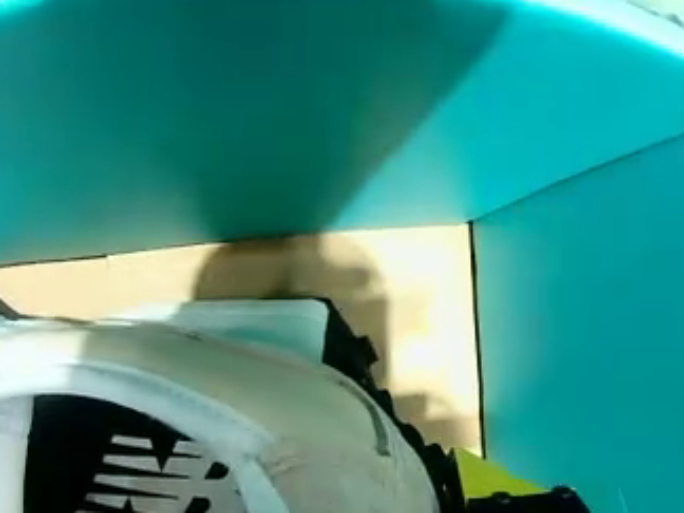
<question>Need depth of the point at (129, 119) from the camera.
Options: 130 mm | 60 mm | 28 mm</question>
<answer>60 mm</answer>
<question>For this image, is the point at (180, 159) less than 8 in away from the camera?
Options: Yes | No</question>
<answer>Yes</answer>
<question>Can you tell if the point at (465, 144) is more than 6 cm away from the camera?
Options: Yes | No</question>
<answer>Yes</answer>
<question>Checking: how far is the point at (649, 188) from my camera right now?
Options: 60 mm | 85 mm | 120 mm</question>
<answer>85 mm</answer>
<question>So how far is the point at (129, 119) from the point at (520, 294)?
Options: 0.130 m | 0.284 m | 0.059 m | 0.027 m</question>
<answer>0.130 m</answer>
